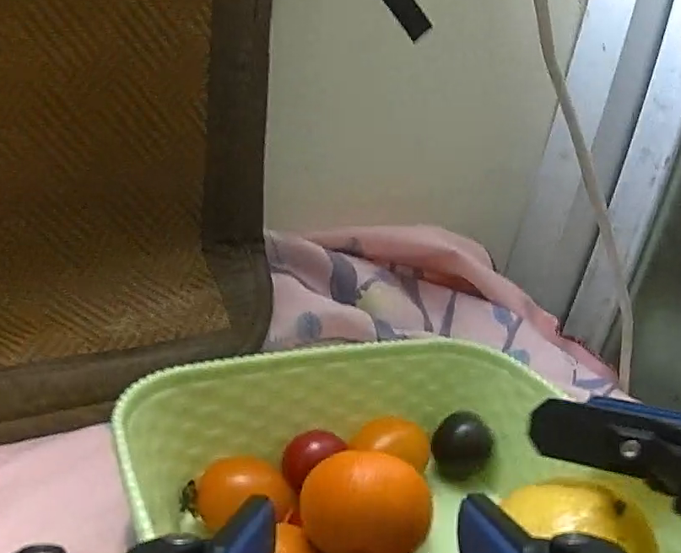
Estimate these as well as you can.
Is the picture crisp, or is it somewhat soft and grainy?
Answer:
Somewhat soft and grainy
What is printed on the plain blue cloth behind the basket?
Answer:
The cloth is pink, with a printed pattern
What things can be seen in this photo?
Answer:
Green basket, assorted fruit, patterned cloth, woven mat, cable, gripper parts
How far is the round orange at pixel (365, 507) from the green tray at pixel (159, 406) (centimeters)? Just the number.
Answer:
8.7
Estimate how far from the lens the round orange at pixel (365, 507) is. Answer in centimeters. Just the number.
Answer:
15.6
